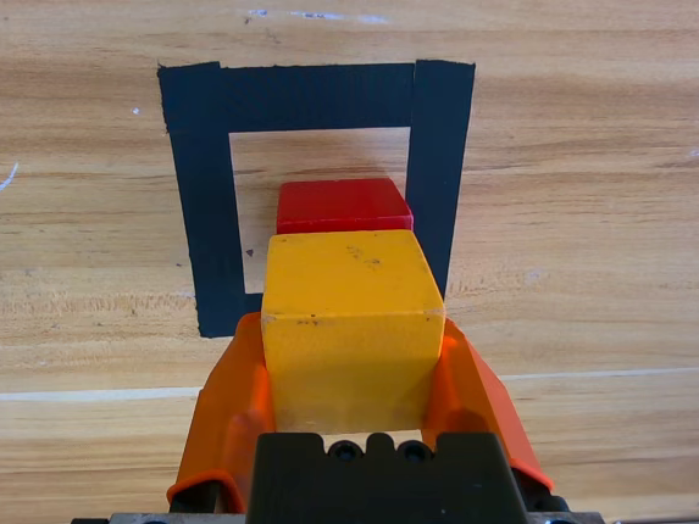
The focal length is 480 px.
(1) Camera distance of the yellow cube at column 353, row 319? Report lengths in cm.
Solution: 11.0 cm
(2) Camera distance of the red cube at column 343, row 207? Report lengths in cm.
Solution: 14.7 cm
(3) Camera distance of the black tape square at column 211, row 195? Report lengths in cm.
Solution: 17.2 cm
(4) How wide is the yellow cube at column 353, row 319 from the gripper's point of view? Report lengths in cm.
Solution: 4.2 cm
